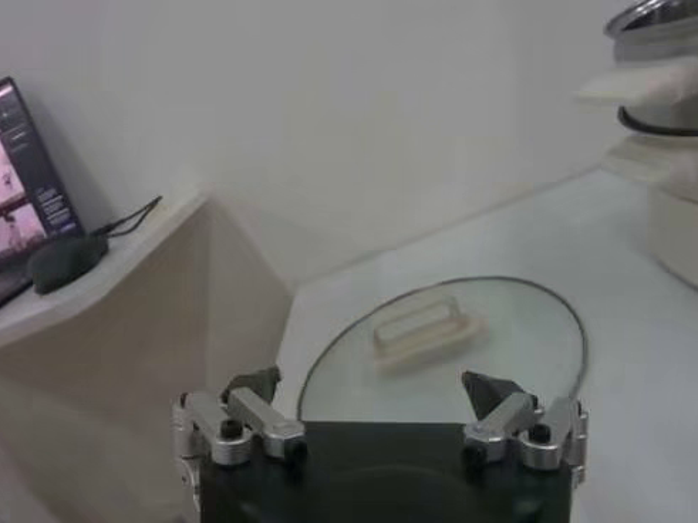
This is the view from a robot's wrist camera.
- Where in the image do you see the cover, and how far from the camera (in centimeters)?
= (444,348), 44.7 centimetres
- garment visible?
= No.
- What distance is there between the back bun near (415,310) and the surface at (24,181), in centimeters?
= Back bun not visible.
